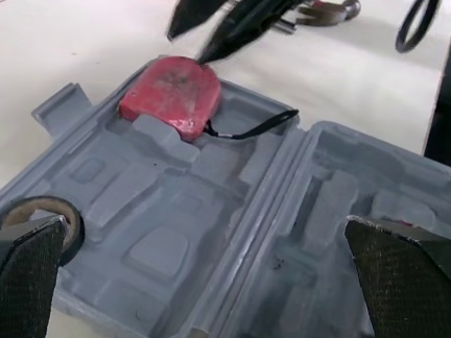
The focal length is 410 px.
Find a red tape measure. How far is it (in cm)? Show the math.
Position in the image: (170, 95)
Edges: (136, 81), (216, 109)
Apparent size = √((216 − 136)² + (109 − 81)²) = 85 px
Actual size ≈ 6.1 cm
Depth = focal length × actual size ÷ apparent size = 410 × 6.1 ÷ 85 = 29.4 cm
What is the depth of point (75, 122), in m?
0.256
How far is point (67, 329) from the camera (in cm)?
18.7
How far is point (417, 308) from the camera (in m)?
0.074
